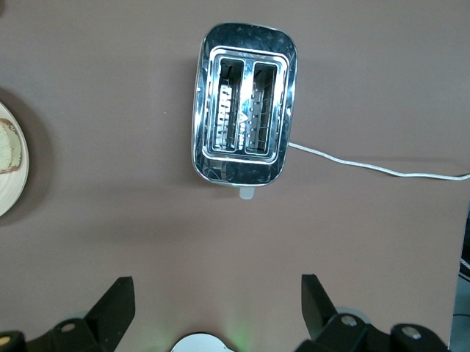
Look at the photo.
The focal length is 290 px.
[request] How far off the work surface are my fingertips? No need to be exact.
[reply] 47 cm
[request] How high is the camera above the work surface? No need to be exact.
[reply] 63 cm
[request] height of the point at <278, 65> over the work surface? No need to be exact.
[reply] 18 cm
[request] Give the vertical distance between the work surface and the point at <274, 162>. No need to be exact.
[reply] 18 cm
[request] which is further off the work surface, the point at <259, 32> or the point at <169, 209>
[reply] the point at <259, 32>
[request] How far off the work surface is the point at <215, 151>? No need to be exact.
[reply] 18 cm
